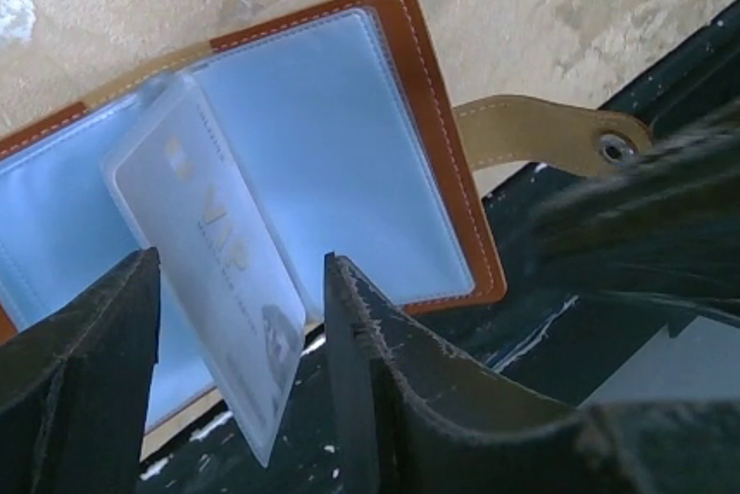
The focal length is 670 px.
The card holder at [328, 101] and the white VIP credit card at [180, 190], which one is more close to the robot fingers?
the white VIP credit card
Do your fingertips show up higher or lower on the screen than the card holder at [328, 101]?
lower
